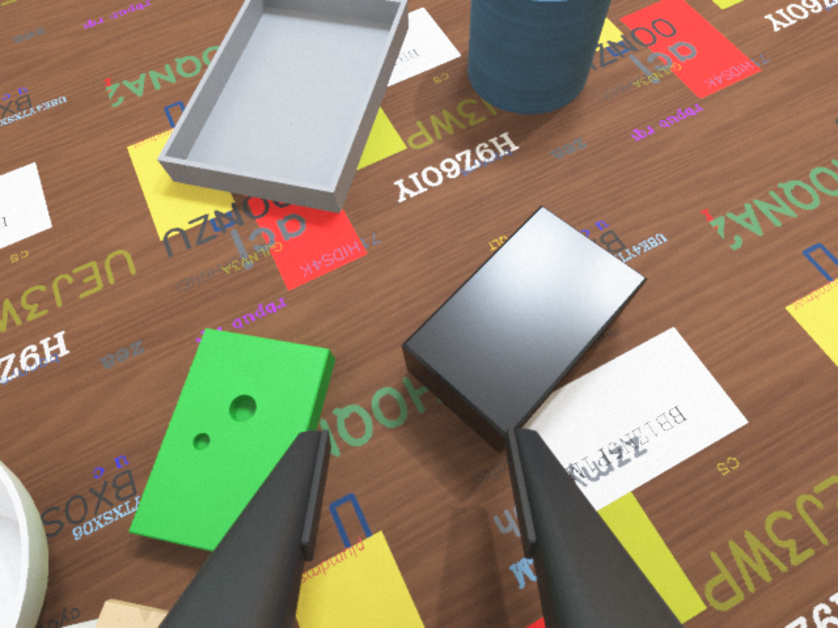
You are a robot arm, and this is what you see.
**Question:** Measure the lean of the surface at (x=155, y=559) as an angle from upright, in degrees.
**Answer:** 90

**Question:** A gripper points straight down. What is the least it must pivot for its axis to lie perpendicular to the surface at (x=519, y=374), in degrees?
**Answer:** 0

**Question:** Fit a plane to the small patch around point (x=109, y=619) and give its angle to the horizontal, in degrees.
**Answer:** 14

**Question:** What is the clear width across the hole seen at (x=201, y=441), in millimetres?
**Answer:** 6

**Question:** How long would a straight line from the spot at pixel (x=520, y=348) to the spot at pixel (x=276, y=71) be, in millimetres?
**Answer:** 178

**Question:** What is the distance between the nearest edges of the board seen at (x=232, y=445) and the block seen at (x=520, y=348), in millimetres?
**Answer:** 26

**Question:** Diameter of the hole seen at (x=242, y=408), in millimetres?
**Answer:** 9

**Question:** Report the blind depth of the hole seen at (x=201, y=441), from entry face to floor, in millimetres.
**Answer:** 4

